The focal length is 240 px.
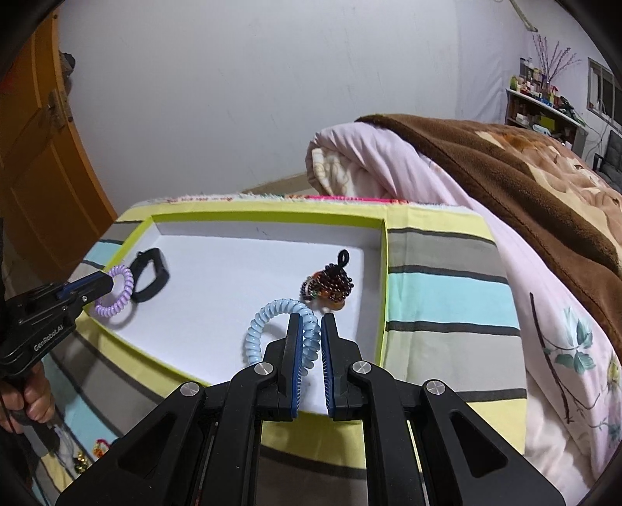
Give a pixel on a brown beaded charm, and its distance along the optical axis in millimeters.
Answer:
[331, 290], 160 millimeters

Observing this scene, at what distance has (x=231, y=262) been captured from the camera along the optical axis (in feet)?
0.723

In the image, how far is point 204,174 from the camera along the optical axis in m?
1.079

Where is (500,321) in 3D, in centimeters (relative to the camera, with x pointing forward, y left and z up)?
(13.8, -14.8, -4.7)

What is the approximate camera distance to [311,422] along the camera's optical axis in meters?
0.120

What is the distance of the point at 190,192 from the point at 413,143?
111.5 cm

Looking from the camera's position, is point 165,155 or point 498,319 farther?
point 165,155

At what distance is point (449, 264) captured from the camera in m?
0.182

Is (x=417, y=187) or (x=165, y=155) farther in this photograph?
(x=165, y=155)

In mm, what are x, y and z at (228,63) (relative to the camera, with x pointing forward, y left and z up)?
(736, 359, 870)

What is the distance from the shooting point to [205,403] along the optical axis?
6.3 cm

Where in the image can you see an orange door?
(35, 175)

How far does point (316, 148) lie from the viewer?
524 millimetres

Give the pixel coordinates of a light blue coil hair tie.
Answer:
(257, 331)

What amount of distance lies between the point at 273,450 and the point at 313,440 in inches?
0.99

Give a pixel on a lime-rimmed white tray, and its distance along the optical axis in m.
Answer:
[383, 273], 0.160 m

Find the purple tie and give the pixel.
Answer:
[119, 302]

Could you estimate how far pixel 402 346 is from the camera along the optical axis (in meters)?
0.145

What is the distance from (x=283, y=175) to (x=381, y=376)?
1.256 metres

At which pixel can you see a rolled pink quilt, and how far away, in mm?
[369,164], 405 mm

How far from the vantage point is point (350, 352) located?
9.0cm

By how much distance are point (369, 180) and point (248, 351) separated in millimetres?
382
